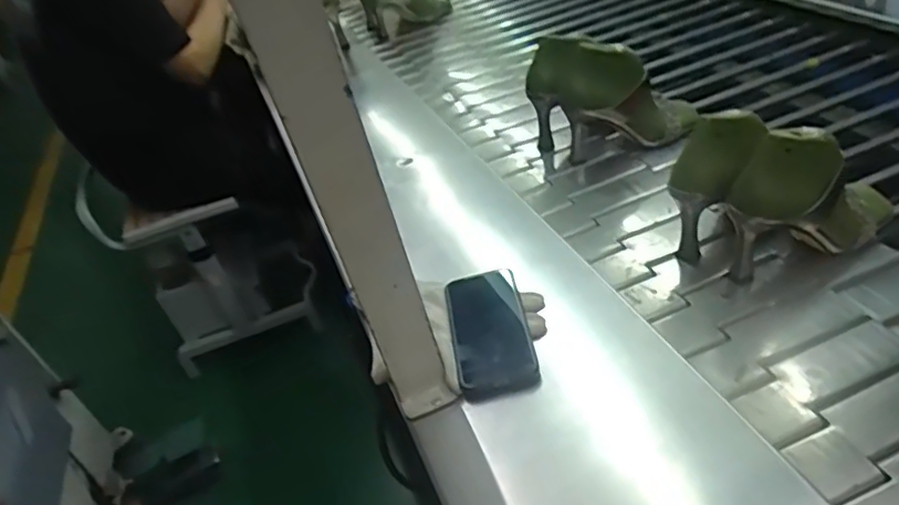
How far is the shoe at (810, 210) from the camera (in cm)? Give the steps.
Edge pixels: (720, 206), (893, 206)
Real span parallel to the image plane ≈ 18.2 cm
Span in the image = 893 - 720 = 173 px
Focal length ≈ 640 px
Distance = focal length * real span / span in the image = 640 * 18.2 / 173 = 67.3 cm
